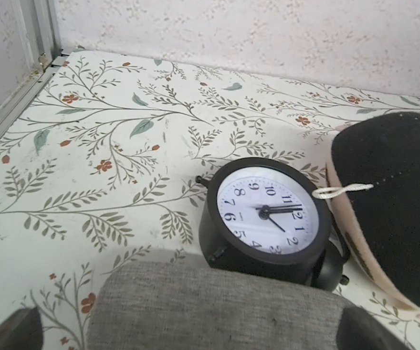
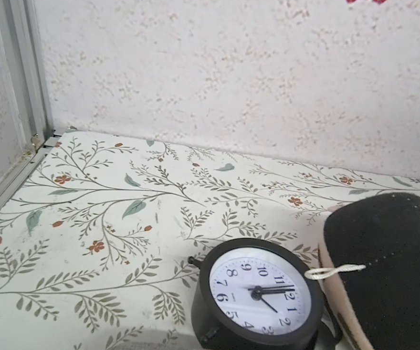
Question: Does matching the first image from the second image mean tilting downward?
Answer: Yes.

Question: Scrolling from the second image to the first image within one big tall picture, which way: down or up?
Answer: Down.

